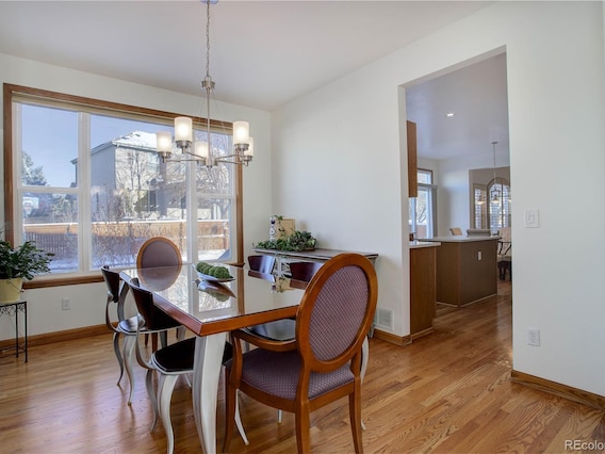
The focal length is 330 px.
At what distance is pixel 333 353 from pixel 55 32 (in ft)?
10.9

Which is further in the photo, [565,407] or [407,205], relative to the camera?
[407,205]

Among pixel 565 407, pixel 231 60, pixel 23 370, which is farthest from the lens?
pixel 231 60

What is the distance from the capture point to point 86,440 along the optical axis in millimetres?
1745

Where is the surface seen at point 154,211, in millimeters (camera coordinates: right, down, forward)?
(-1787, -186, 3975)

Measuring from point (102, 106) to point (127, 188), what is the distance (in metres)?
0.90

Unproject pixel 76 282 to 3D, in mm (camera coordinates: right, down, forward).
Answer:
(-2339, 577, 3371)

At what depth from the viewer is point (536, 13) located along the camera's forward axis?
2.28m

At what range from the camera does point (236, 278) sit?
2.31 meters

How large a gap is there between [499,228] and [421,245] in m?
6.01

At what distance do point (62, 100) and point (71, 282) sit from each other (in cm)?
185

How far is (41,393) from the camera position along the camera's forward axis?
223 centimetres

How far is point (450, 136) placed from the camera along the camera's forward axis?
6.44m

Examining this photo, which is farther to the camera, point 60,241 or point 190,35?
point 60,241

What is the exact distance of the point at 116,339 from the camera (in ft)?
7.68

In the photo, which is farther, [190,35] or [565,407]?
[190,35]

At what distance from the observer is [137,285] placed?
6.84 feet

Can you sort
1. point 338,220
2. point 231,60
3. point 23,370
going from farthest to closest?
point 338,220, point 231,60, point 23,370

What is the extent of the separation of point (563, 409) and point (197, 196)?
396cm

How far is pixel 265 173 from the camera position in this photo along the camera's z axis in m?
4.85

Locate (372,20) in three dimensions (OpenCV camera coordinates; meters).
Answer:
(0.55, -1.63, 2.65)

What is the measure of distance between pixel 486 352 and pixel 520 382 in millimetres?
565

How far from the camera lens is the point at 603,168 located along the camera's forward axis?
2.03m
